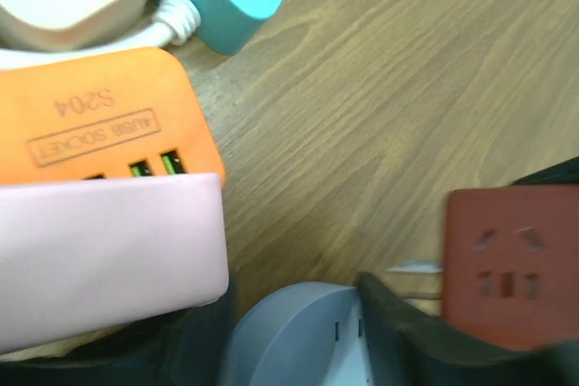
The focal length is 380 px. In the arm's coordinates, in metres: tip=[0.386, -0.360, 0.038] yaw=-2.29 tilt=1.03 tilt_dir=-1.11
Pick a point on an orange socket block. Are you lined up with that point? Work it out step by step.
Orange socket block: at (116, 115)
Spot straight below the gripper: (272, 274)
Error right in the picture ≈ -0.065 m
Error up in the picture ≈ 0.049 m
Picture right, in the arm's axes = (cos(yaw), sin(yaw)) = (cos(-2.29), sin(-2.29)) = (-0.659, -0.752)
Picture up, in the arm's axes = (-sin(yaw), cos(yaw)) = (0.752, -0.659)
Move = error right * picture right + error up * picture up = -0.065 * (-0.659, -0.752) + 0.049 * (0.752, -0.659) = (0.080, 0.017) m
New position = tip + move = (0.386, -0.360) + (0.080, 0.017) = (0.466, -0.343) m
Distance to move = sqrt(0.080^2 + 0.017^2) = 0.082 m
Lined up (within 0.02 m)? 0.082 >= 0.02, so no
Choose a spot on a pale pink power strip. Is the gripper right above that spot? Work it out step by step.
Pale pink power strip: at (99, 254)
Spot straight below the gripper: (272, 274)
Error right in the picture ≈ -0.071 m
Error up in the picture ≈ 0.012 m
Picture right, in the arm's axes = (cos(yaw), sin(yaw)) = (cos(-2.29), sin(-2.29)) = (-0.659, -0.752)
Picture up, in the arm's axes = (-sin(yaw), cos(yaw)) = (0.752, -0.659)
Move = error right * picture right + error up * picture up = -0.071 * (-0.659, -0.752) + 0.012 * (0.752, -0.659) = (0.056, 0.045) m
New position = tip + move = (0.386, -0.360) + (0.056, 0.045) = (0.442, -0.315) m
Distance to move = sqrt(0.056^2 + 0.045^2) = 0.072 m
Lined up (within 0.02 m)? 0.072 >= 0.02, so no
